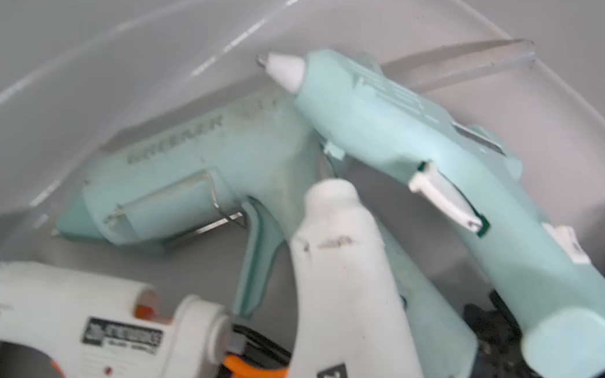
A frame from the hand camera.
Question: What's the depth of the white labelled glue gun seen at (340,343) in this frame? Round it.
Answer: Somewhere near 10 centimetres.

Question: For my depth test, please say which of pixel (271,15) and pixel (231,141) is the farther object.
Answer: Probably pixel (271,15).

Question: Looking at this photo, what's the depth of pixel (502,217)? Round it.
Answer: The camera is 12 centimetres from pixel (502,217).

Question: i need the depth for pixel (154,148)
Round it.
Answer: The camera is 18 centimetres from pixel (154,148).

Question: What's the distance to pixel (209,187) from the camera position? Round it.
Answer: Looks like 17 centimetres.

Question: Compare pixel (365,368) with pixel (482,157): which one is closer to the camera?
Answer: Closer: pixel (365,368)

Question: How far do you reckon the white labelled glue gun seen at (340,343) is from pixel (365,368)? Round it.
Answer: About 1 centimetre apart.

